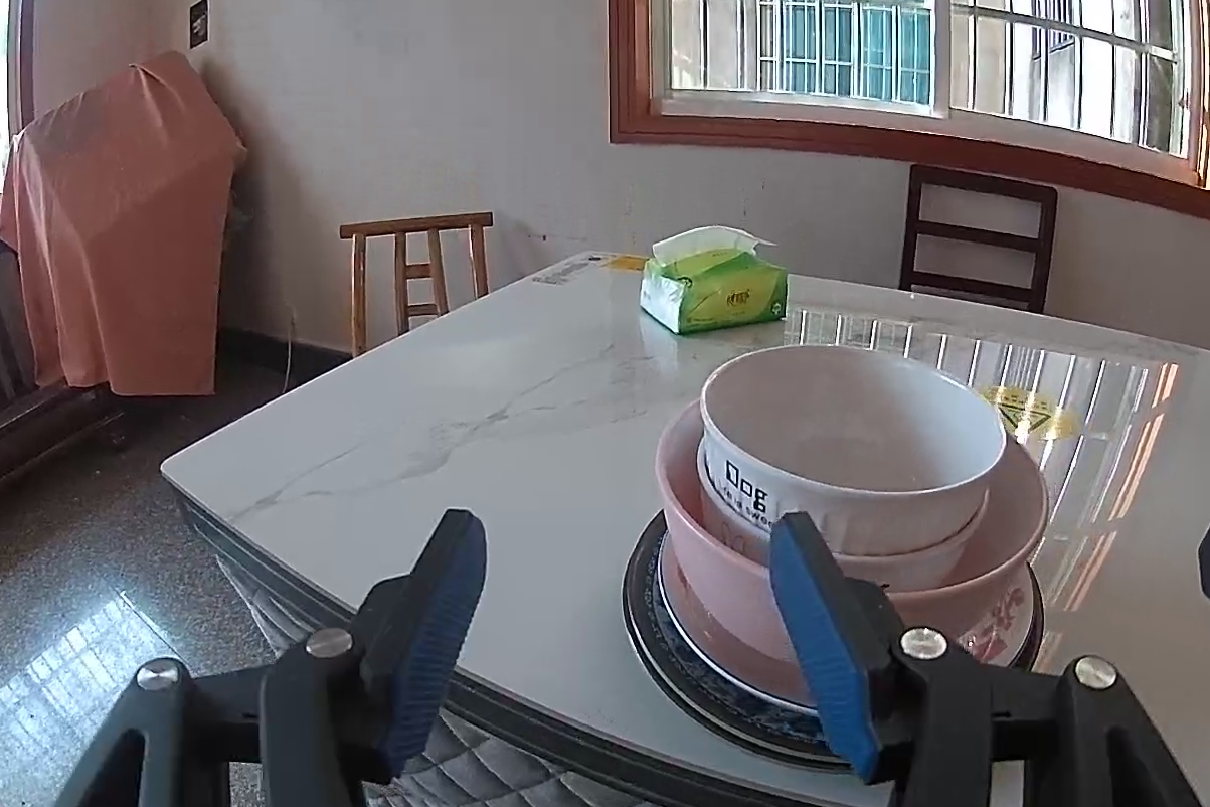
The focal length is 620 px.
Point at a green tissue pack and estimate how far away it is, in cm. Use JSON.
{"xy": [705, 281], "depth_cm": 60.1}
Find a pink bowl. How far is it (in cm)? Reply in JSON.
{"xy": [733, 590], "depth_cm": 17.8}
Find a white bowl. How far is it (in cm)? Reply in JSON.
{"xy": [862, 440], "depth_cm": 23.8}
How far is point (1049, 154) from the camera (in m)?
1.010
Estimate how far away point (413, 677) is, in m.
0.072
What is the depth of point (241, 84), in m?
1.789
